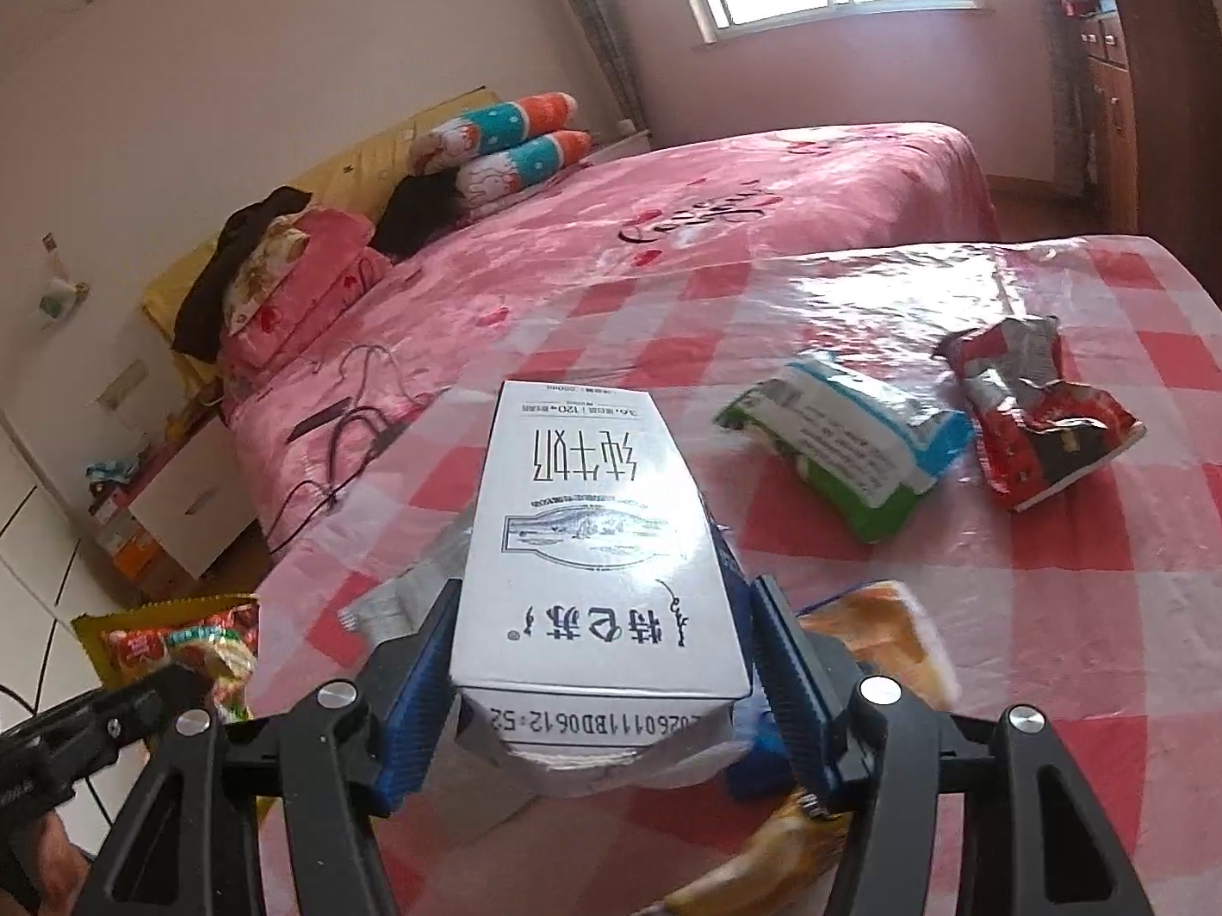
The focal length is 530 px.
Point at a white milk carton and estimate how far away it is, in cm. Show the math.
Location: (595, 557)
Opposite edges: (465, 563), (725, 592)
Size in pixels = √((725 - 465)² + (592 - 563)²) = 262 px
True size ≈ 5.2 cm
Distance = focal length · true size / size in pixels = 530 · 5.2 / 262 = 10.5 cm
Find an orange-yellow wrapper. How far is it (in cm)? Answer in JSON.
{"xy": [879, 634], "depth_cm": 14.5}
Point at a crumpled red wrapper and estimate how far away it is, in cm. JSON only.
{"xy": [1034, 419], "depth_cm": 16.8}
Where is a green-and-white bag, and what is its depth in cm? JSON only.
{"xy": [853, 445], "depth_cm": 19.5}
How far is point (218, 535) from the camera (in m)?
1.516
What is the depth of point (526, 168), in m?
1.884
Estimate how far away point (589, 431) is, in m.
0.148
